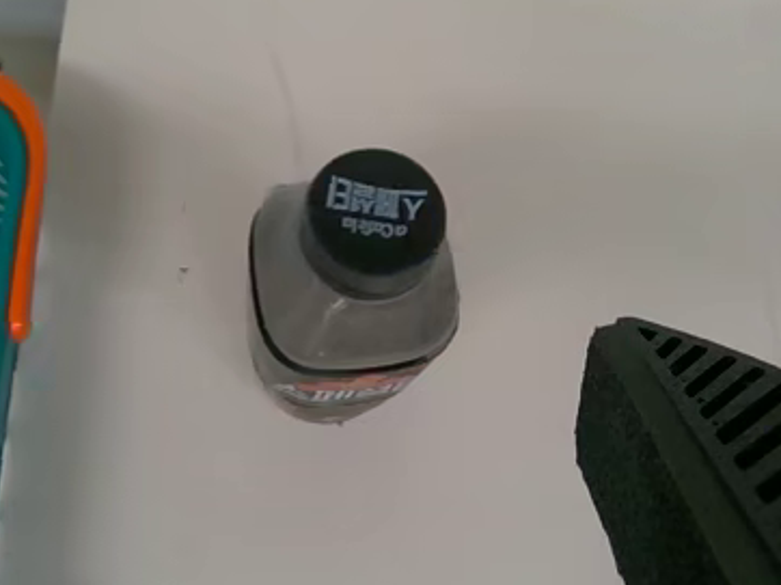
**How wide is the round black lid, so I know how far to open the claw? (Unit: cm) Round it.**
The span of the round black lid from edge to edge is 4cm.

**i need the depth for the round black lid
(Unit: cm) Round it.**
The estimated depth of the round black lid from the camera is 23cm.

